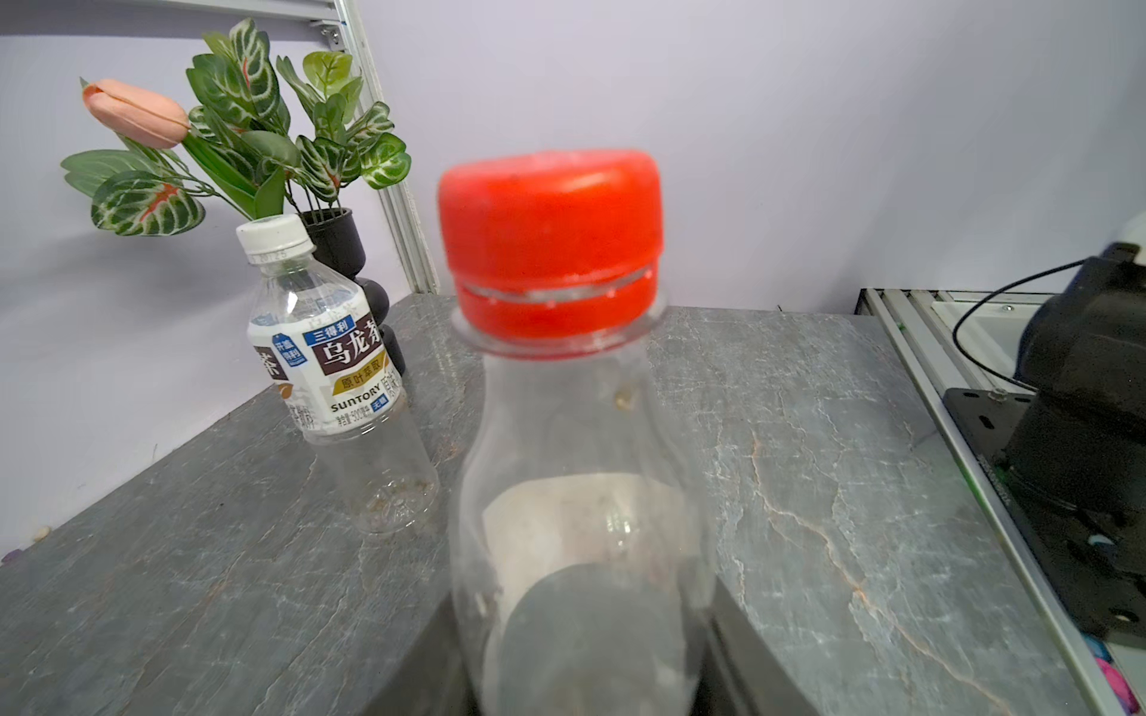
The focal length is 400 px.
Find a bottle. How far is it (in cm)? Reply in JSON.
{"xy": [312, 329], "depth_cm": 21.7}
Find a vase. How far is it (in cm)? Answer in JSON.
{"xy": [332, 230], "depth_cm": 38.8}
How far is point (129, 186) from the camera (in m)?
0.325
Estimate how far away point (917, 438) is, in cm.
32.2
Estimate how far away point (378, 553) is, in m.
0.291
